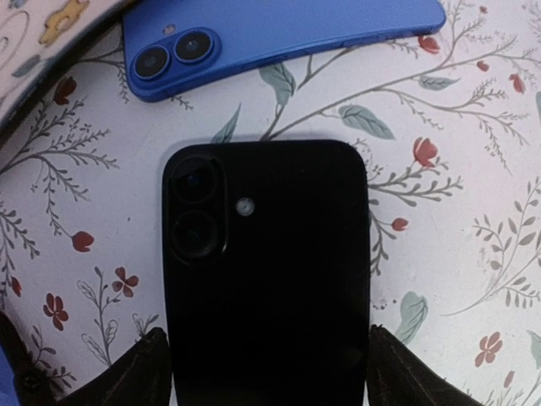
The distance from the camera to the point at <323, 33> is 4 inches.
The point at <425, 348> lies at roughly 4 inches from the camera.
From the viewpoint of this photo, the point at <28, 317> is 4 inches away.
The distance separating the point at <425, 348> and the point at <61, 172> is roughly 7 inches.
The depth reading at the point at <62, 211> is 4 inches.
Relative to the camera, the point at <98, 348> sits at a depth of 4 inches.
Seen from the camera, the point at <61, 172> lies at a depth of 4 inches.
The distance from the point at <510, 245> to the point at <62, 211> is 8 inches.
